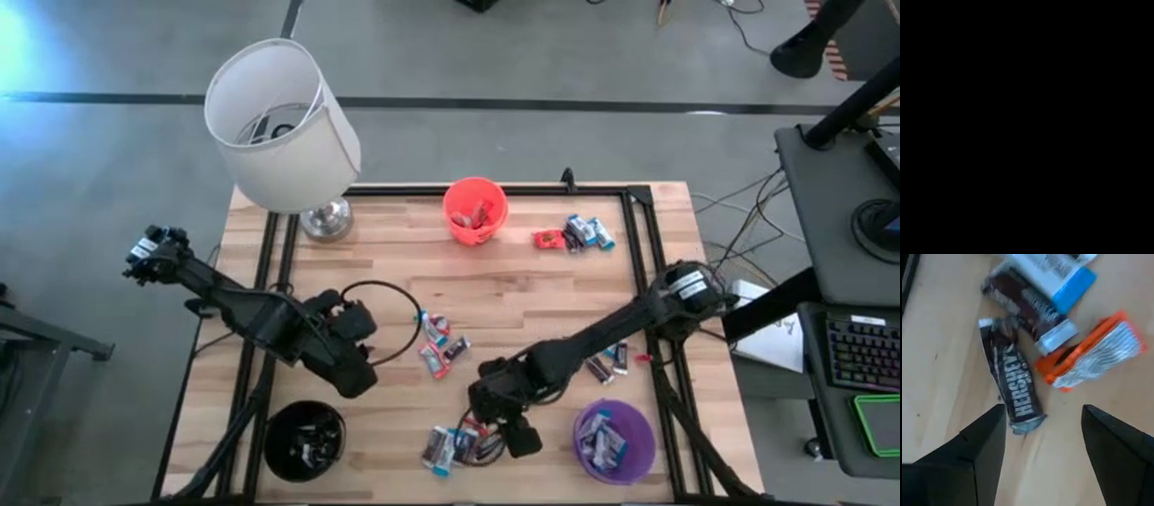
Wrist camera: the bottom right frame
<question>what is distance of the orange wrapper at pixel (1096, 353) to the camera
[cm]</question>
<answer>Around 13.4 centimeters</answer>
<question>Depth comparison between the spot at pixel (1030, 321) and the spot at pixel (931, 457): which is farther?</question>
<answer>The spot at pixel (1030, 321)</answer>
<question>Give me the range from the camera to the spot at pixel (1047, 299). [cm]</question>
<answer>Around 15.2 centimeters</answer>
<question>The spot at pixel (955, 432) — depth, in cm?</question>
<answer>Around 18.0 centimeters</answer>
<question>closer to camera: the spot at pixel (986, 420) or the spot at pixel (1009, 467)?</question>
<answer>The spot at pixel (986, 420)</answer>
